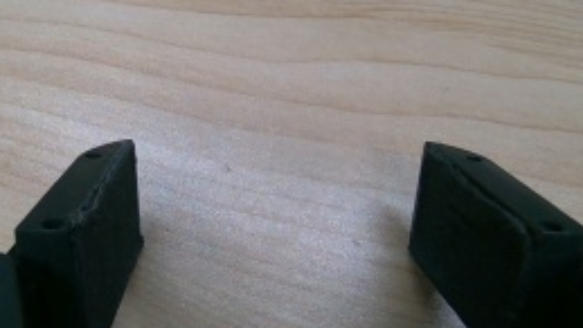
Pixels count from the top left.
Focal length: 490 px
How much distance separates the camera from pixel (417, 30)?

143 millimeters

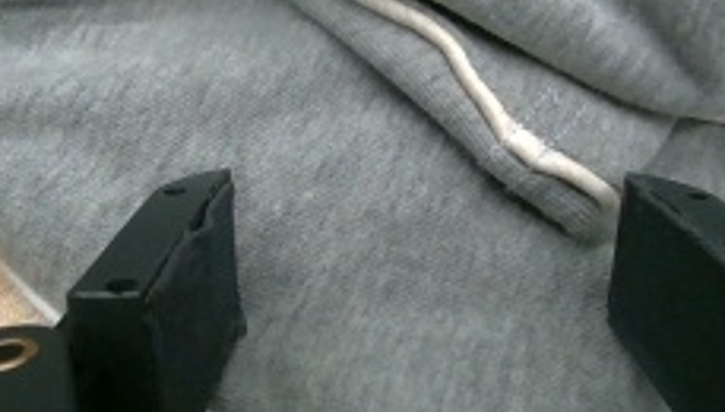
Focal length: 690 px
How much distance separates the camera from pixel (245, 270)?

96 millimeters

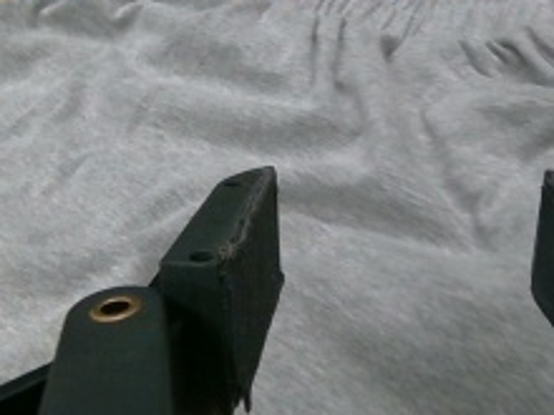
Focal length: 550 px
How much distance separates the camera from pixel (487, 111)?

213 millimeters

